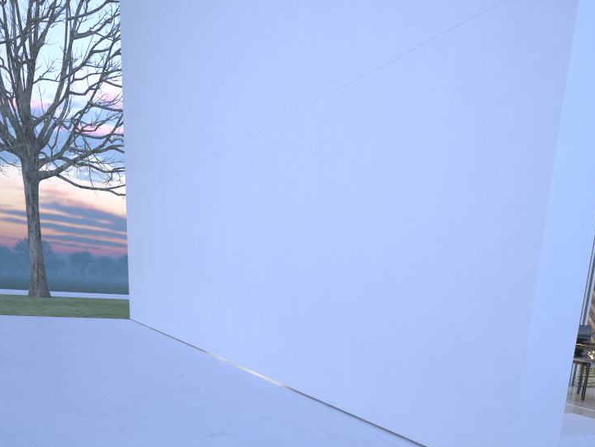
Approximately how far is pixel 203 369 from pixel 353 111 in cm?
194

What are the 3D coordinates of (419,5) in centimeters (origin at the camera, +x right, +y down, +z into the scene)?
(43, -70, 288)

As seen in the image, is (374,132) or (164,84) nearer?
(374,132)

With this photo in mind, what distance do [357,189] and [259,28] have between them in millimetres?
1662

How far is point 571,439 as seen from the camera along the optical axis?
7.15 ft

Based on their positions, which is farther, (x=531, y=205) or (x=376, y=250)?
(x=376, y=250)

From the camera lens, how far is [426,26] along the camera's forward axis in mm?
2811

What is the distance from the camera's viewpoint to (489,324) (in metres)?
2.21

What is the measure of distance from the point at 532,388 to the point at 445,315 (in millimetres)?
484

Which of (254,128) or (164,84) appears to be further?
(164,84)

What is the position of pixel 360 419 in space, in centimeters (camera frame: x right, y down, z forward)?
(28, 82, 297)

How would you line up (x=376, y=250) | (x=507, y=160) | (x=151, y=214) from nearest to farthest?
1. (x=507, y=160)
2. (x=376, y=250)
3. (x=151, y=214)

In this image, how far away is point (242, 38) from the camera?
4842 mm

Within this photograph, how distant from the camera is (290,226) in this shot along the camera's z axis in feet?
12.9

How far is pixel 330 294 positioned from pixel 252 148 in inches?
57.9

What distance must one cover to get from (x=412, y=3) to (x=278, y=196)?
1417 mm

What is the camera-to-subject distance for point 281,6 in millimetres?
4222

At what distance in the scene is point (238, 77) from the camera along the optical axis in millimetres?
4896

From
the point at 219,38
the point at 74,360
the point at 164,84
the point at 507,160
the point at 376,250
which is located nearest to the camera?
the point at 507,160

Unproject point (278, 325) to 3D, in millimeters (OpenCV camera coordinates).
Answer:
(-111, 544, 3989)

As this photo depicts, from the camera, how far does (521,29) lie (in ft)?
7.55

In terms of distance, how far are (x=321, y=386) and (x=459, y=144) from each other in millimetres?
1381

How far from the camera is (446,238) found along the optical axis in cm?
251
